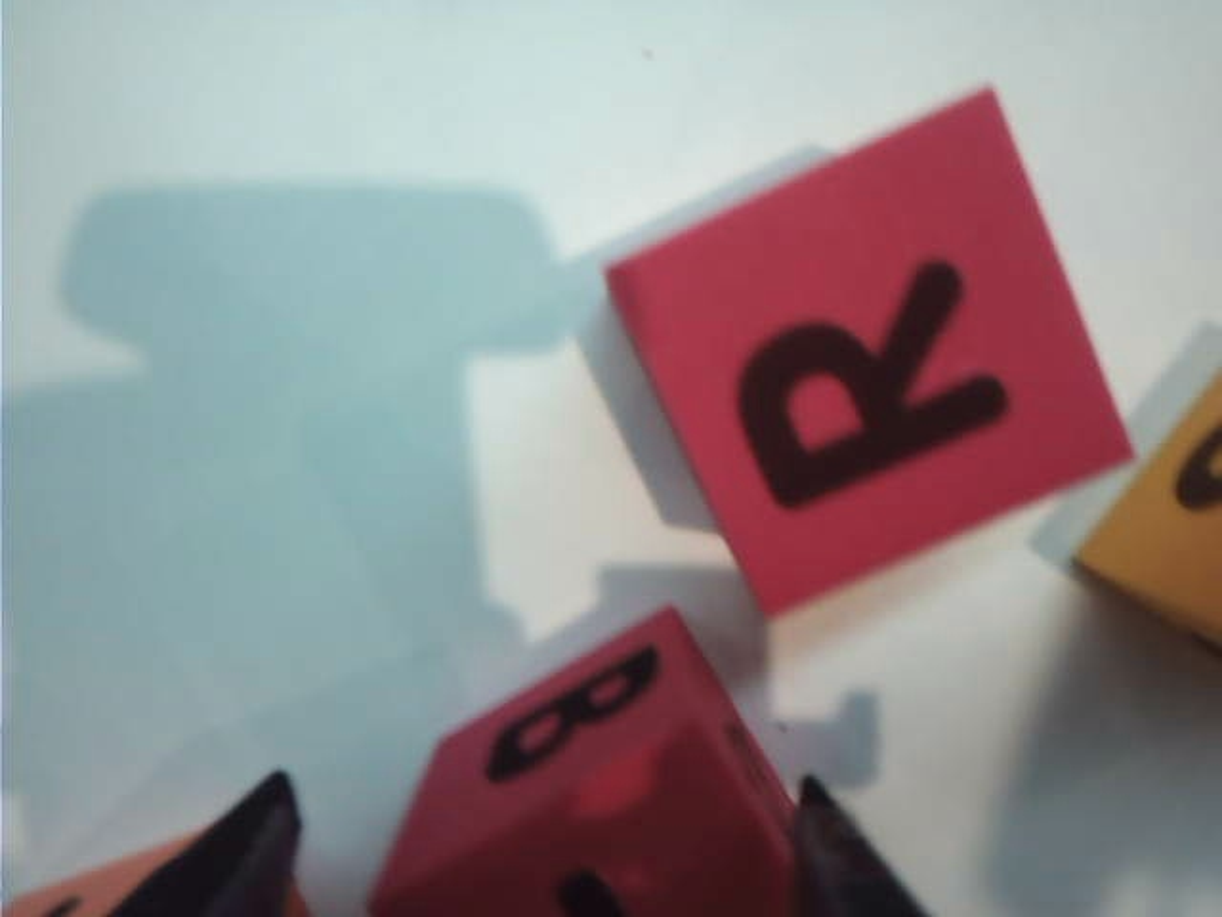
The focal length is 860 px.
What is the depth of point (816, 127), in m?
0.151
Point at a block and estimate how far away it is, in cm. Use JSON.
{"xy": [863, 344], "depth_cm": 10.6}
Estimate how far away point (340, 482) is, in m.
0.159
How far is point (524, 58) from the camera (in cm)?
14.9
